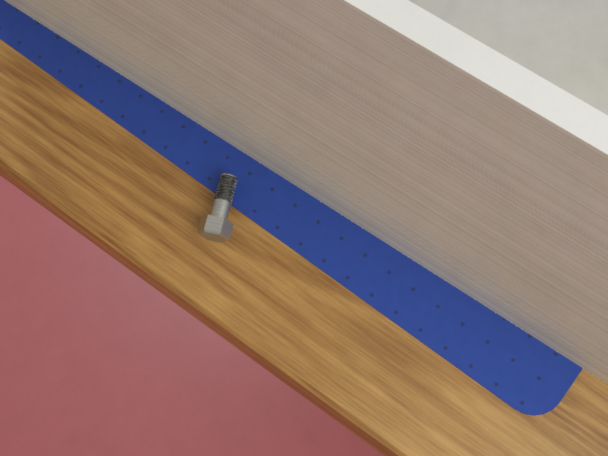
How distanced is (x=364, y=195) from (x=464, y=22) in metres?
0.116

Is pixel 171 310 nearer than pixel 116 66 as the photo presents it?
No

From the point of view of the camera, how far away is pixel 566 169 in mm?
291

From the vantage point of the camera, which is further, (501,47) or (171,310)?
(171,310)

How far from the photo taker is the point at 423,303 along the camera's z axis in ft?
1.422

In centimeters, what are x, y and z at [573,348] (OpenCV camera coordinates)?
(10.8, 4.8, 41.1)

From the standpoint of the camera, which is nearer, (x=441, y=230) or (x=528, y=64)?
(x=441, y=230)

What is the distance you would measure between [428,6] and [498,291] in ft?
0.484

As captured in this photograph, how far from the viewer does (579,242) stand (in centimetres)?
32.6

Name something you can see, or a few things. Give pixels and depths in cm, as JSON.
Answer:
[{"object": "bolt", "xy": [219, 212], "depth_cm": 43.7}]

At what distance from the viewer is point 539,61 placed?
46.8 centimetres

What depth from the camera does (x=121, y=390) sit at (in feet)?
3.715

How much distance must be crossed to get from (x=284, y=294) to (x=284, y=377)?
1.40 inches

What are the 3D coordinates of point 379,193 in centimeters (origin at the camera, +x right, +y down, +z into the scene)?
(2.9, -1.3, 39.7)

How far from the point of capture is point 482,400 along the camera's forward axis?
0.420 meters

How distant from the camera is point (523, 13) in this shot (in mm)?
476

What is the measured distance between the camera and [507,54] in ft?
1.538

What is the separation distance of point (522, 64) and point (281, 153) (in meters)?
0.124
